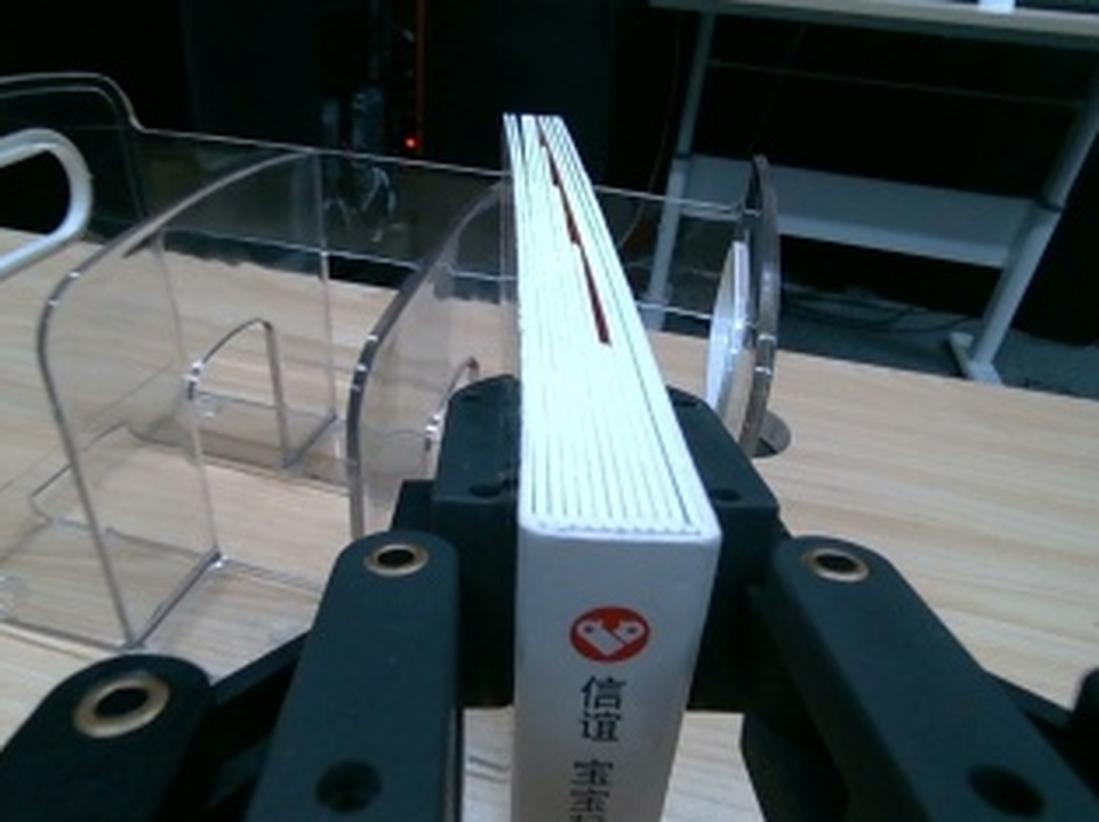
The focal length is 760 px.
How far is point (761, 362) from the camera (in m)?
0.14
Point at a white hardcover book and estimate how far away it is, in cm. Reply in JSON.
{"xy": [617, 522], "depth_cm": 6.9}
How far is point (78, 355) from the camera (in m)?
0.19
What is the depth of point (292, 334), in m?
0.29
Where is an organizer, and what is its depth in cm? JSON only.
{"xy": [141, 327], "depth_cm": 21.1}
